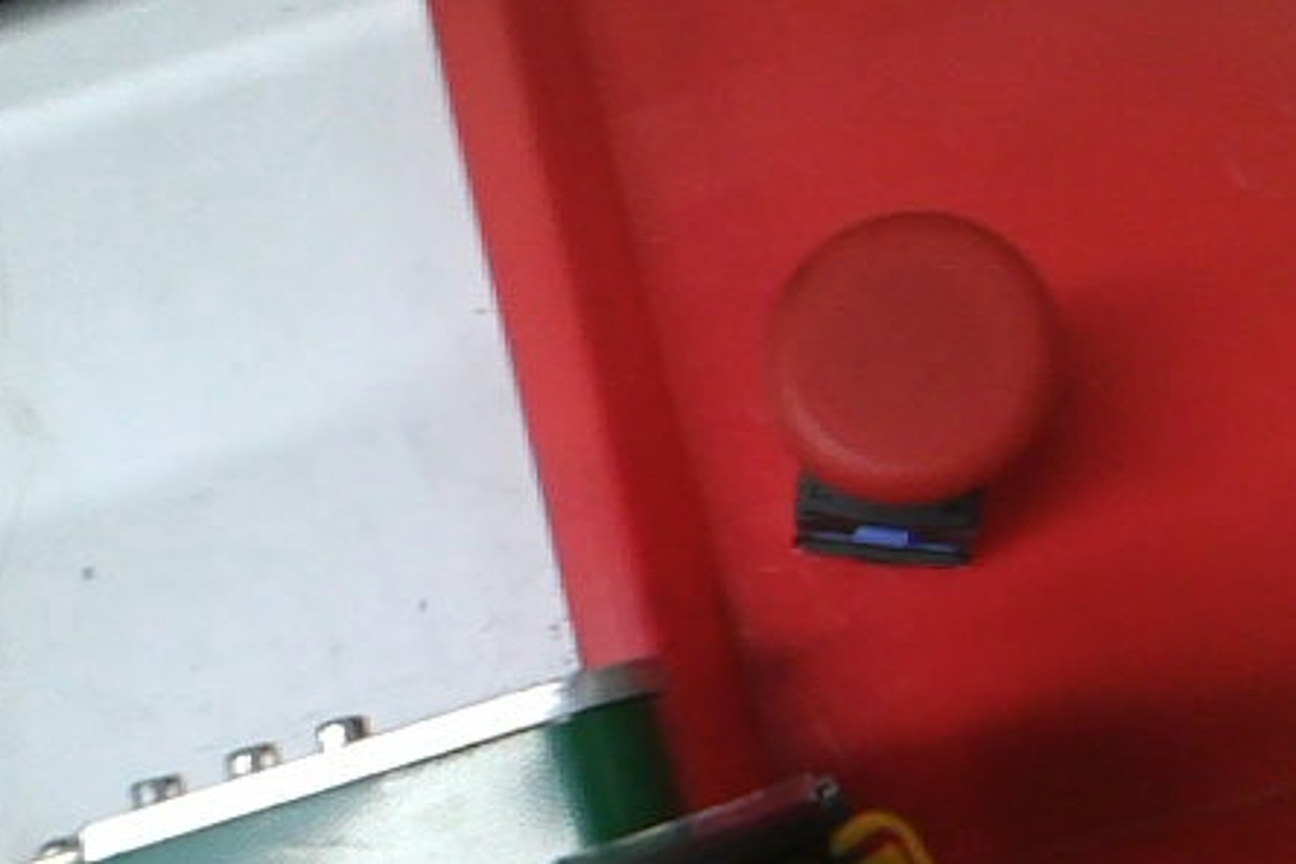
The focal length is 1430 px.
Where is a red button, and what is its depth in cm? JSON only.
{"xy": [918, 322], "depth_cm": 18.6}
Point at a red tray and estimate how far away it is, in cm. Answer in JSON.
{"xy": [1247, 716], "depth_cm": 24.4}
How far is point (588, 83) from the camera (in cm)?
27.3
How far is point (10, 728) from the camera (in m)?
0.28
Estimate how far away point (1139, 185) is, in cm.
26.1
